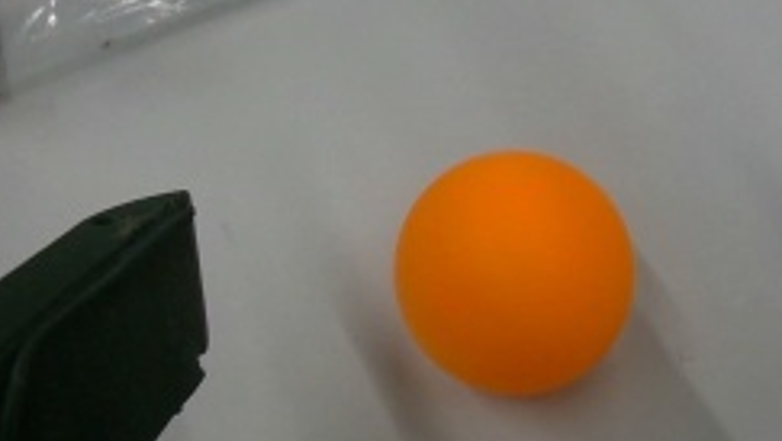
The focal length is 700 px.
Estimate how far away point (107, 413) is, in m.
0.065
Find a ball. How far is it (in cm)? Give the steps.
Location: (516, 268)
Edges: (406, 217), (622, 325)
Size in pixels = √((622 − 406)² + (325 − 217)²) = 241 px
Real size ≈ 3.8 cm
Depth = focal length × real size ÷ size in pixels = 700 × 3.8 ÷ 241 = 11.0 cm
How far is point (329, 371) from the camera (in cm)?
12.8
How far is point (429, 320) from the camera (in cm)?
11.1
